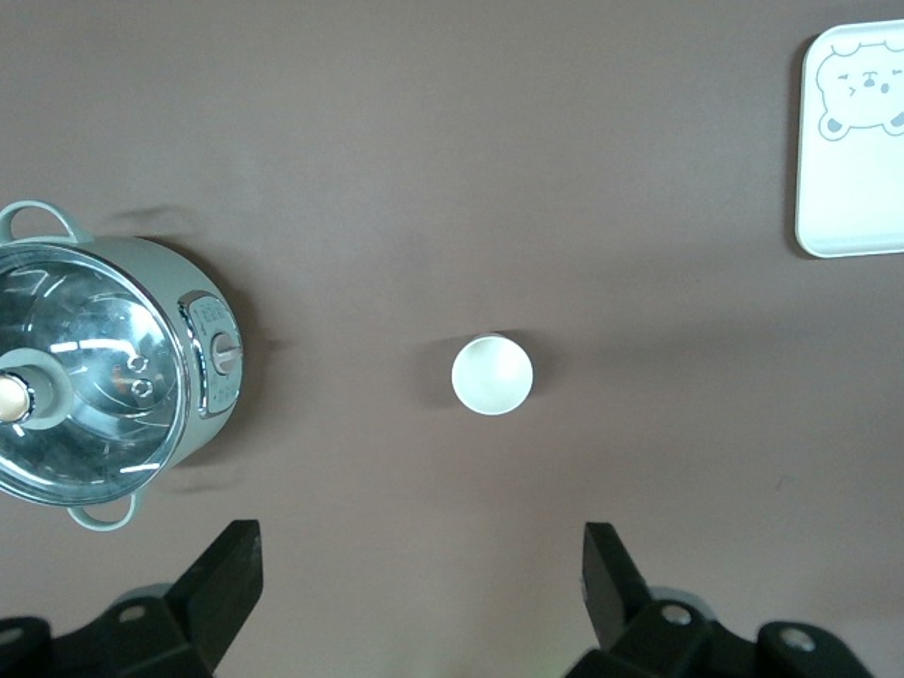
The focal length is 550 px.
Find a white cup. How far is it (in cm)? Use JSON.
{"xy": [490, 370], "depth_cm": 58.1}
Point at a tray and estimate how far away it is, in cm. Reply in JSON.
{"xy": [852, 98], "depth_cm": 54.2}
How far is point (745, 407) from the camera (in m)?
0.606
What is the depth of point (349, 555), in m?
0.655
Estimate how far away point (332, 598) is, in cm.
66.7
